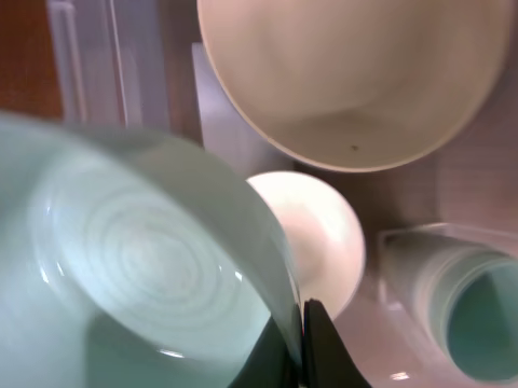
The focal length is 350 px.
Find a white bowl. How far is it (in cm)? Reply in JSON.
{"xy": [358, 77], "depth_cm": 27.6}
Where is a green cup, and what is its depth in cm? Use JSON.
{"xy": [480, 298], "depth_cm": 26.6}
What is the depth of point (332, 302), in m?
0.271
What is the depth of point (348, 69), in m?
0.273
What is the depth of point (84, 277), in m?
0.123
